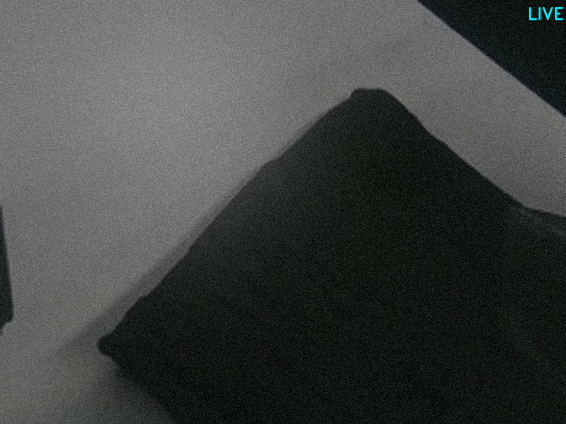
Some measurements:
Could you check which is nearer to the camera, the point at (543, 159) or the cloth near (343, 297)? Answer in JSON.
{"answer": "cloth near (343, 297)"}
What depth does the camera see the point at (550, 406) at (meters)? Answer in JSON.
{"answer_m": 0.206}
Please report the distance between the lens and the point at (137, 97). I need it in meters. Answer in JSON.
{"answer_m": 0.203}
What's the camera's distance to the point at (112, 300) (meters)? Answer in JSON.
{"answer_m": 0.147}
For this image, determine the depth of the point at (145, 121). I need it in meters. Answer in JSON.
{"answer_m": 0.197}
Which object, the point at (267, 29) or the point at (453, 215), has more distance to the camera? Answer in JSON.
{"answer": "point at (267, 29)"}
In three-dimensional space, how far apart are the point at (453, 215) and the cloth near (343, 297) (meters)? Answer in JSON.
{"answer_m": 0.088}
